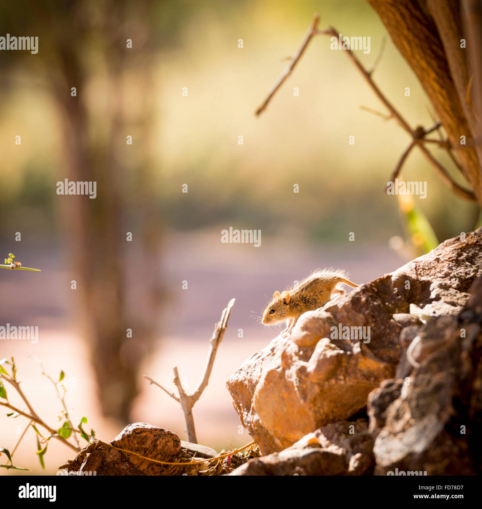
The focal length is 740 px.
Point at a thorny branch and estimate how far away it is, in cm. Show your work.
Position in the image: (391, 109)
Edge pixels: (300, 48), (475, 199)
Apparent span = √((475 - 300)² + (199 - 48)²) = 231 px
Real span ≈ 26.0 cm
Distance from the camera = focal length × real span / apparent span = 740 × 26.0 / 231 = 83.3 cm
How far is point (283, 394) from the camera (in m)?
0.551
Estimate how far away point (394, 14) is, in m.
0.756
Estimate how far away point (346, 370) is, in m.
0.524
